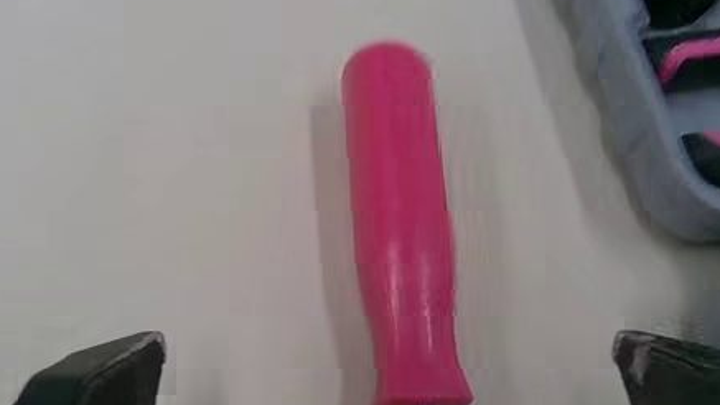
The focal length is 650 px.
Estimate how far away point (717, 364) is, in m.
0.08
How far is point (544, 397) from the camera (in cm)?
14.3
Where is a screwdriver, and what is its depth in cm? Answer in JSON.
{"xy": [402, 223], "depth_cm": 13.9}
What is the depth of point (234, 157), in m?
0.16
